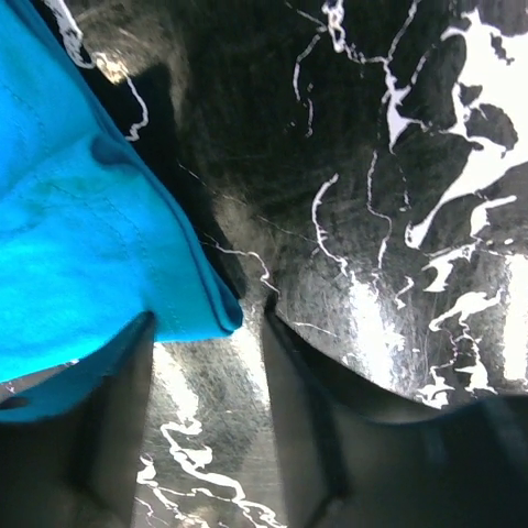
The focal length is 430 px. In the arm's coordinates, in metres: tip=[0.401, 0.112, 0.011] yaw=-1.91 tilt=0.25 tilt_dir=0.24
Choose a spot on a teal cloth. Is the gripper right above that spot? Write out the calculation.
Teal cloth: at (17, 233)
Going straight down, the gripper lands at: (206, 324)
Offset right in the picture ~ -0.055 m
Offset up in the picture ~ 0.038 m
Picture right, in the arm's axes = (cos(yaw), sin(yaw)) = (cos(-1.91), sin(-1.91)) = (-0.333, -0.943)
Picture up, in the arm's axes = (-sin(yaw), cos(yaw)) = (0.943, -0.333)
Move = offset right * picture right + offset up * picture up = -0.055 * (-0.333, -0.943) + 0.038 * (0.943, -0.333) = (0.054, 0.039) m
Target = tip + move = (0.401, 0.112) + (0.054, 0.039) = (0.455, 0.151) m
Length of the move = sqrt(0.054**2 + 0.039**2) = 0.067 m
Lined up (within 0.02 m)? 0.067 >= 0.02, so no
